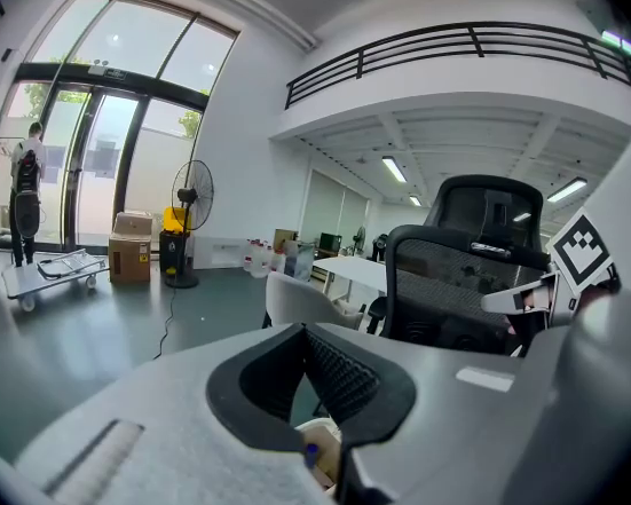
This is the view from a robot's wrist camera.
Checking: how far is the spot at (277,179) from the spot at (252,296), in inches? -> I get 90.7 in.
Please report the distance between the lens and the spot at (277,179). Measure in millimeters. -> 3172 mm, roughly.
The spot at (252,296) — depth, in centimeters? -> It's 200.9 cm away.
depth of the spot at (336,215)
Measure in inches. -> 200.9 in or so.
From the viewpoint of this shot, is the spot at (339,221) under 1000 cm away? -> yep
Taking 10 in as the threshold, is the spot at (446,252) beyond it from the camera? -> yep
